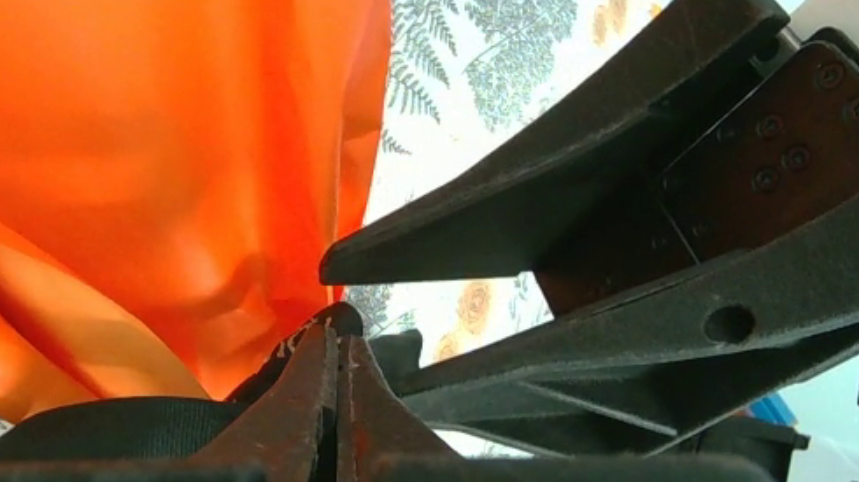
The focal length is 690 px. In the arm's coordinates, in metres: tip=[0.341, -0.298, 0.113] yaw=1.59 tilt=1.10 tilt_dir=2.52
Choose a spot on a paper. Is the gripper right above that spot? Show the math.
Paper: pixel (95, 48)
Going straight down, the gripper lands at: (146, 311)
Error right in the picture ≈ -0.016 m
Error up in the picture ≈ 0.072 m
Picture right, in the arm's axes = (cos(yaw), sin(yaw)) = (cos(1.59), sin(1.59)) = (-0.019, 1.000)
Picture up, in the arm's axes = (-sin(yaw), cos(yaw)) = (-1.000, -0.019)
Move = error right * picture right + error up * picture up = -0.016 * (-0.019, 1.000) + 0.072 * (-1.000, -0.019) = (-0.072, -0.017) m
Target = tip + move = (0.341, -0.298) + (-0.072, -0.017) = (0.269, -0.315) m
Length of the move = sqrt((-0.072)^2 + (-0.017)^2) = 0.074 m
Lined up (within 0.02 m)? 0.074 >= 0.02, so no
